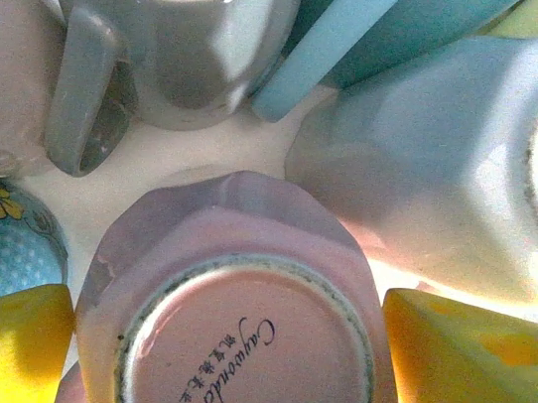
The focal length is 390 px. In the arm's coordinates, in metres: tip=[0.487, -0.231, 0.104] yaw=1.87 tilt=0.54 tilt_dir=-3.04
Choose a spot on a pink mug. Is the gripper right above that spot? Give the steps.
Pink mug: at (245, 335)
Where the gripper would land: (225, 308)
Gap right in the image ≈ 0.002 m
Gap up in the image ≈ 0.000 m
Image right, in the arm's axes = (cos(yaw), sin(yaw)) = (cos(1.87), sin(1.87)) = (-0.295, 0.956)
Image up, in the arm's axes = (-sin(yaw), cos(yaw)) = (-0.956, -0.295)
Move = gap right * image right + gap up * image up = 0.002 * (-0.295, 0.956) + 0.000 * (-0.956, -0.295) = (-0.001, 0.002) m
New position = tip + move = (0.487, -0.231) + (-0.001, 0.002) = (0.486, -0.229) m
Length of the move = sqrt((-0.001)^2 + 0.002^2) = 0.002 m
Lined up (within 0.02 m)? 0.002 < 0.02, so yes
